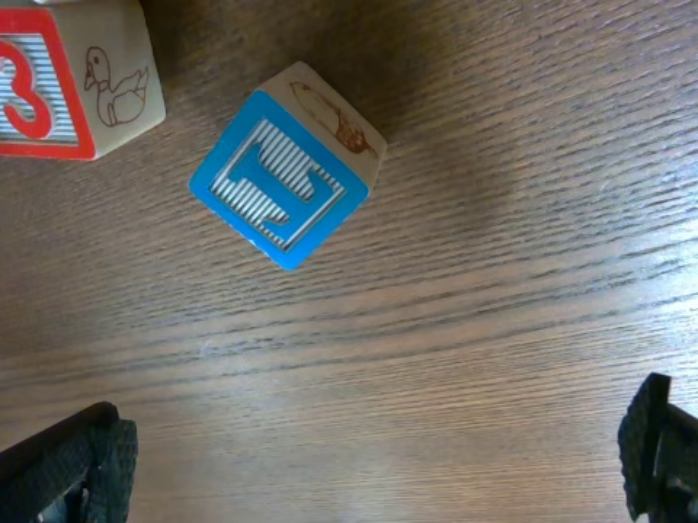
Depth-wise, pixel (134, 51) or pixel (455, 308): which comes first? pixel (134, 51)
how far away is pixel (134, 51) from the blue cube seen at (282, 164)
(in centimeters) Leave out the unit. 4.9
Could you estimate how far pixel (58, 331) is from the camera (centimeters)? Leave out the unit. 18.8
Which object, pixel (170, 220) or the blue cube seen at (282, 164), has more distance to the camera? pixel (170, 220)
Find the distance between pixel (595, 254) and the camera. (in centimeters) Leave out the unit. 12.6
